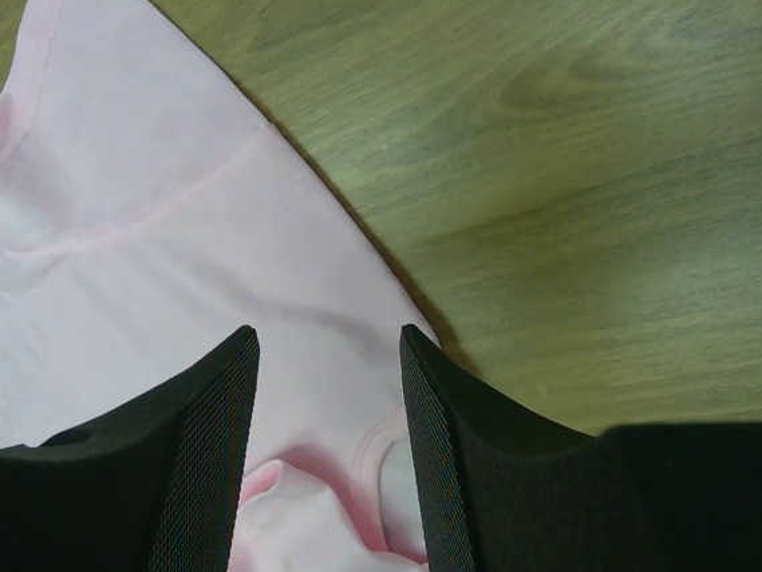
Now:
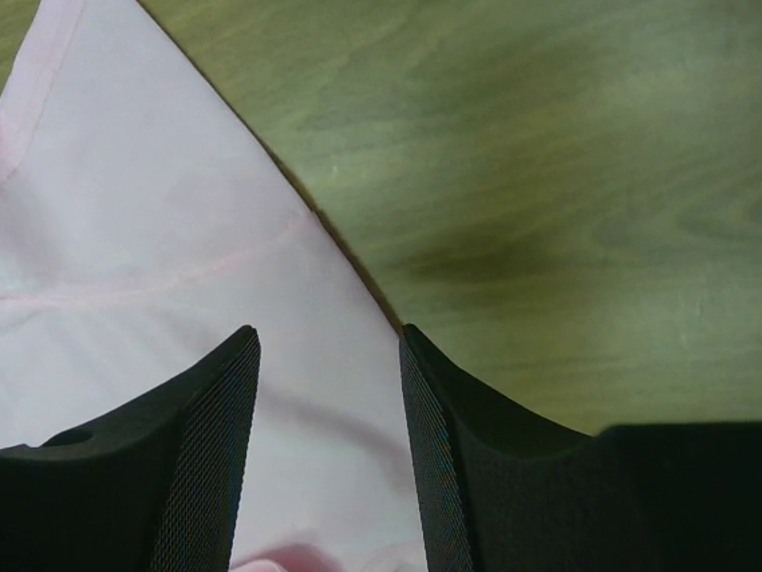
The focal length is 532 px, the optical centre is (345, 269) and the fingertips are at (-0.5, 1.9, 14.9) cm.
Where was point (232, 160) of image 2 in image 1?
[200, 89]
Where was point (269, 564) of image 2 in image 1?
[274, 463]
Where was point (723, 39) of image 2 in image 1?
out of view
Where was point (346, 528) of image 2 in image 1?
[338, 416]
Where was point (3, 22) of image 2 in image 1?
[3, 5]
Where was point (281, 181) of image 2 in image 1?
[242, 99]
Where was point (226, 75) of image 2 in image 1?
[185, 15]
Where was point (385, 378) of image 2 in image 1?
[351, 266]
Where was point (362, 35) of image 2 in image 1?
out of view
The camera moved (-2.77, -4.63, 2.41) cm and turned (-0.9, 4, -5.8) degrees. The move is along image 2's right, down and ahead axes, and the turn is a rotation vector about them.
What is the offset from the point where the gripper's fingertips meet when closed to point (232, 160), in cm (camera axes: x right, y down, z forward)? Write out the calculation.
Match in image 1: (200, 89)
Lens distortion: small
With the camera's turn undone = (200, 89) rotated by (0.9, -4, 5.8) degrees = (178, 60)
Parallax in y = 60 − 160 = -100 px
Pixels from centre = 60 − 269 = -209 px
Depth = (focal length × move down − pixels from centre × move ahead) ÷ parallax = (532 × (-4.63) − (-209) × 2.41) ÷ (-100) = (-2463.16 − (-503.69)) ÷ (-100) = -1959.47 ÷ (-100) = 19.6 cm
Right of the camera = (x − centre x) × depth ÷ focal length = (232 − 345) × 19.6 ÷ 532 = -4.2 cm
Down from the camera = (y − centre y) × depth ÷ focal length = (160 − 269) × 19.6 ÷ 532 = -4.0 cm
From the fingertips = (right, down, depth) − fingertips = (-4.2, -4.0, 19.6) − (-0.5, 1.9, 14.9) = (-3.7, -5.9, 4.7) cm
Is that point where the fingertips would close? no
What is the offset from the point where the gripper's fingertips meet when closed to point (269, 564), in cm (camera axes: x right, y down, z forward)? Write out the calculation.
Match in image 1: (274, 463)
Lens distortion: small
With the camera's turn undone = (274, 463) rotated by (0.9, -4, 5.8) degrees = (217, 446)
Parallax in y = 446 − 564 = -118 px
Pixels from centre = 446 − 269 = 177 px
Depth = (focal length × move down − pixels from centre × move ahead) ÷ parallax = (532 × (-4.63) − 177 × 2.41) ÷ (-118) = (-2463.16 − 426.57) ÷ (-118) = -2889.73 ÷ (-118) = 24.5 cm
Right of the camera ≈ -3.5 cm
Down from the camera ≈ 13.8 cm
From the fingertips = (right, down, depth) − fingertips = (-3.5, 13.8, 24.5) − (-0.5, 1.9, 14.9) = (-3.0, 11.9, 9.6) cm
Is that point where the fingertips would close? no
